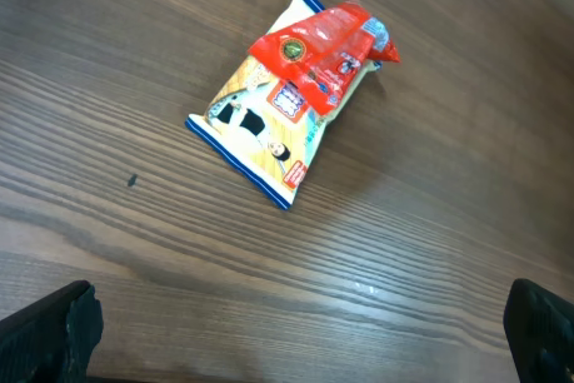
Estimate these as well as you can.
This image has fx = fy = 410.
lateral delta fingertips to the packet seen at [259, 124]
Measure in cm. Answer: Best guess: 4.5 centimeters left.
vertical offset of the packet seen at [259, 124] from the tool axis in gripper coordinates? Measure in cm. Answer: Shift 7.8 centimeters down.
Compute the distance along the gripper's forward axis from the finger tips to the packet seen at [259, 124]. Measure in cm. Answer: 31.3 centimeters more.
